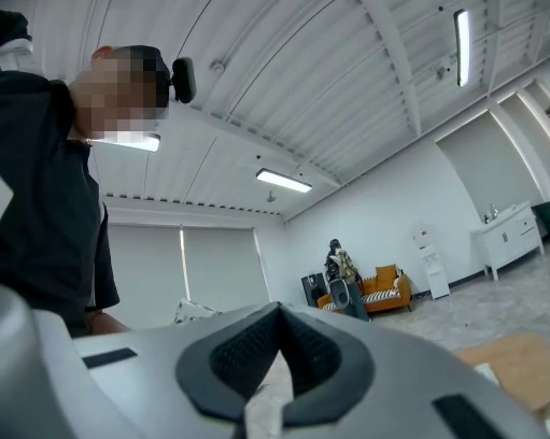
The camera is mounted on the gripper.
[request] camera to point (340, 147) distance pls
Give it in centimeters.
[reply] About 257.2 cm.
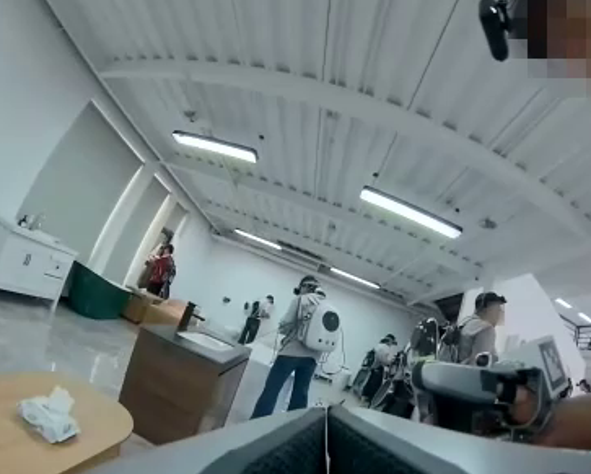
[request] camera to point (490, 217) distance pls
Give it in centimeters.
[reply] About 235.0 cm.
